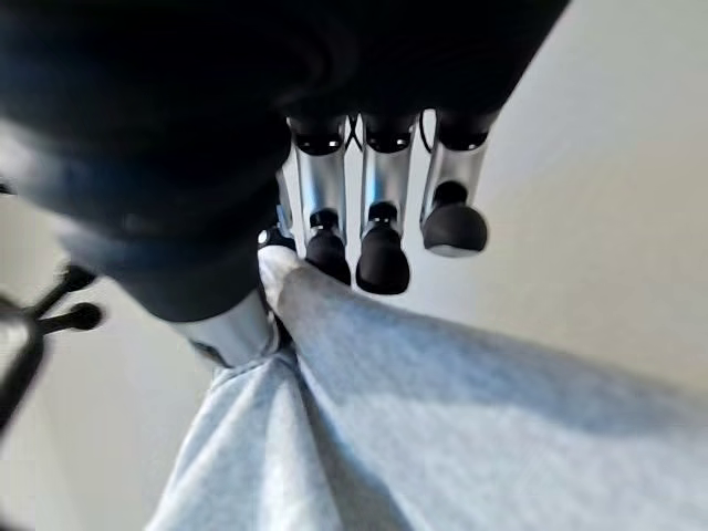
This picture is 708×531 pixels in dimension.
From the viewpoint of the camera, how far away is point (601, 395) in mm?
85

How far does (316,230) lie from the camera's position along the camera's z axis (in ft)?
0.486

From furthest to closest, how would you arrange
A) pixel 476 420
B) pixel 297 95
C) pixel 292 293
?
pixel 292 293, pixel 476 420, pixel 297 95

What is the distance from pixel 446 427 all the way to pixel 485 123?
0.283ft

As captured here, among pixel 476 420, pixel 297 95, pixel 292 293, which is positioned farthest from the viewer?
pixel 292 293

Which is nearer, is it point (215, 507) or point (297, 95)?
point (297, 95)

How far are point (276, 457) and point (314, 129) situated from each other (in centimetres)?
10.1

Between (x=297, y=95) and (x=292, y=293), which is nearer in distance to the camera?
(x=297, y=95)

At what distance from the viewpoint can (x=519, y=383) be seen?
88 millimetres

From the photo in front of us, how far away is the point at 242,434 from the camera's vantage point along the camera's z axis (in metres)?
0.095

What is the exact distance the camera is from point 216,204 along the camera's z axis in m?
0.062

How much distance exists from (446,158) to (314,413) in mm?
90

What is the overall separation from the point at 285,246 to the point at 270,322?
62 mm

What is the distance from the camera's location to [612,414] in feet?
0.267

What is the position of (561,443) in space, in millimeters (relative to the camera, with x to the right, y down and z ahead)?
(51, 36, 79)

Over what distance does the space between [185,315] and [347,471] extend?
0.188 ft

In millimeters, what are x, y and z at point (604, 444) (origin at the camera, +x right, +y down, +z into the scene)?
(59, 36, 78)

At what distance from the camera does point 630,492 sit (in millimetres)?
72

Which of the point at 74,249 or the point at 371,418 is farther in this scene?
the point at 371,418

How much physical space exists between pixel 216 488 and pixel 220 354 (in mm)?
35

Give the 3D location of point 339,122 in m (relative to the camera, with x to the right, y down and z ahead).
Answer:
(0.001, -0.055, 0.120)

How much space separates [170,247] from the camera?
6.5 cm

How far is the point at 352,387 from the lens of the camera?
0.324ft
